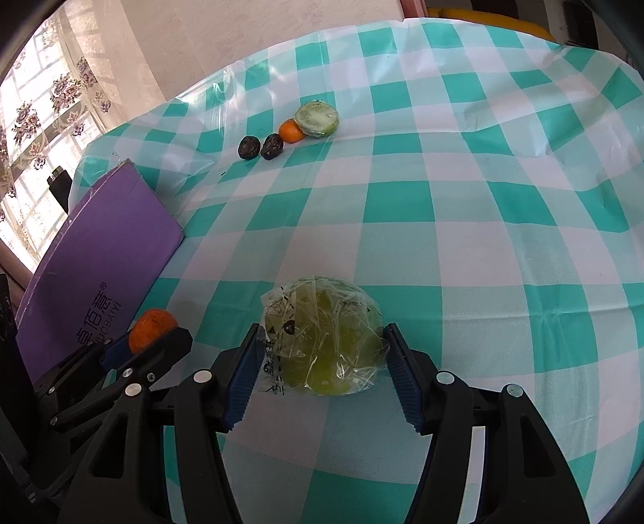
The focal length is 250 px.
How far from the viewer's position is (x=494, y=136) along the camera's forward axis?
0.218m

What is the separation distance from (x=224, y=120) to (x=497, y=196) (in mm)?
474

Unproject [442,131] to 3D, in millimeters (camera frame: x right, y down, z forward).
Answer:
(150, -173, 255)

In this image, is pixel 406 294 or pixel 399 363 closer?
pixel 399 363

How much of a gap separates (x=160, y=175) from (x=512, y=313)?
524 mm

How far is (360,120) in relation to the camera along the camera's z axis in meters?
0.314

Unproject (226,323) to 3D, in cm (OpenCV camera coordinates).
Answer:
(-7.1, 4.1, 16.9)

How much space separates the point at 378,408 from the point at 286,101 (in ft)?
1.425

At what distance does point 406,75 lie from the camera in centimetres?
27.8

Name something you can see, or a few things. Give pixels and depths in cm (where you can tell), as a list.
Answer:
- wrapped green fruit [322, 339]: 9.4 cm
- box [109, 242]

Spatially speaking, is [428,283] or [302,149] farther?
[302,149]

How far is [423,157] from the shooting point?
230 millimetres

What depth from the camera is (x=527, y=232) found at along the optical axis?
140mm

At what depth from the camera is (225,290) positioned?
0.190 metres

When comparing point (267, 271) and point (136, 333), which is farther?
point (267, 271)

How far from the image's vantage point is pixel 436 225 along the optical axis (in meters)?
0.170

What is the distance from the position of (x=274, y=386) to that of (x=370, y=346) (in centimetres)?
4.6

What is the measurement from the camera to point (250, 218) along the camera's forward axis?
24.3 centimetres
